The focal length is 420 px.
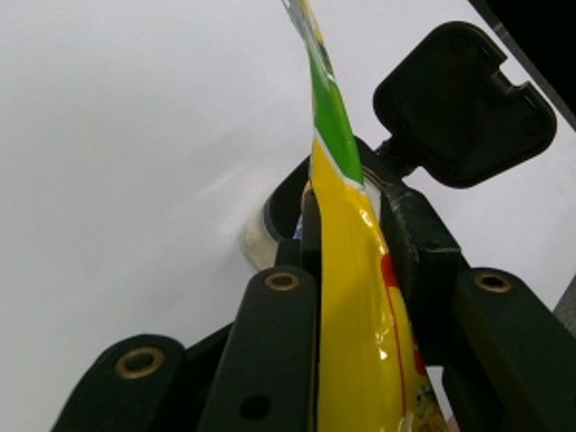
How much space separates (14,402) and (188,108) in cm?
19.6

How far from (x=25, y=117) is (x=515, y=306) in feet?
0.927

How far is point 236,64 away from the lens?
308 millimetres

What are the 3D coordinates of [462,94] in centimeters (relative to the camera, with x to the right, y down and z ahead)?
(8.0, -5.6, 18.4)

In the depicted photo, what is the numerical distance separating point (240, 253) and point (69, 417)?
224 millimetres

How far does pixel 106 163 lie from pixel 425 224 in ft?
0.758

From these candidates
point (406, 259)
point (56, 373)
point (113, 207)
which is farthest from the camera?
point (113, 207)

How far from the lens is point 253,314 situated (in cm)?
6.7

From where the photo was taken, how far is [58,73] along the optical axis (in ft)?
0.884

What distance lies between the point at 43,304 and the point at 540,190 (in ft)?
1.318

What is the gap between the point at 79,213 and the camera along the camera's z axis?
0.836ft

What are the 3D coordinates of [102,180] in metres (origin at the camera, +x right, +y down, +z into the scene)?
(-0.113, -0.022, 0.263)

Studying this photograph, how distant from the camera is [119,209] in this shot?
26.2 cm

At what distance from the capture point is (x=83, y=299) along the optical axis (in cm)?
24.5

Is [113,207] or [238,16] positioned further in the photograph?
[238,16]

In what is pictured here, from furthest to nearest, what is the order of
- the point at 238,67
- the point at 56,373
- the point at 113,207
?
the point at 238,67 > the point at 113,207 > the point at 56,373

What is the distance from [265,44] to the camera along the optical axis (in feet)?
1.048

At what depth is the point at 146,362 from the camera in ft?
0.208

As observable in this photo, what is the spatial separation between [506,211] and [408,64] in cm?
22.3

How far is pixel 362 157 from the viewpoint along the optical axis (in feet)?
0.749

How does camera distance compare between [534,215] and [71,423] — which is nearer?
[71,423]

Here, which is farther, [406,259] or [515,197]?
[515,197]

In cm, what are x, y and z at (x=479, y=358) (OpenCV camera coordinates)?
(3.0, 2.3, 6.4)
